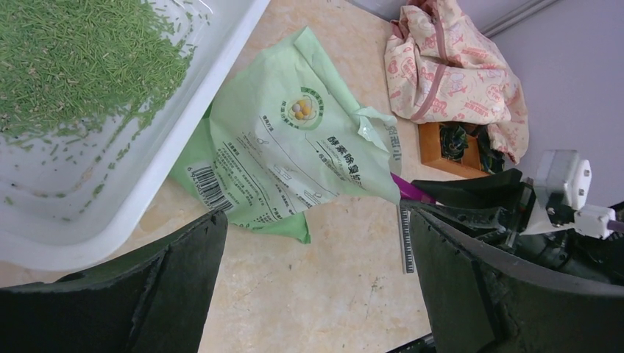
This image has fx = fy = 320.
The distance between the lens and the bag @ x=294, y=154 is 33.7 cm.
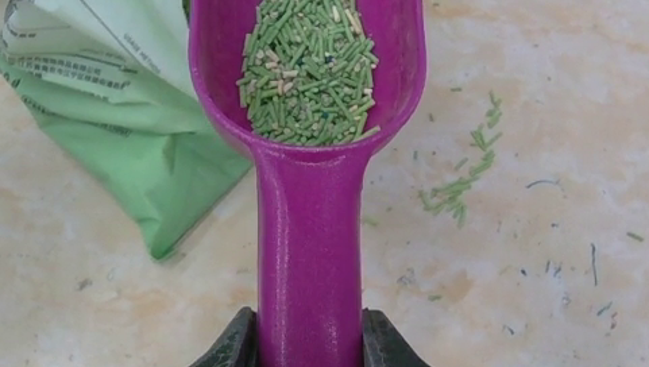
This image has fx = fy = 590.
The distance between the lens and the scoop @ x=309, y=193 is 12.8 cm.
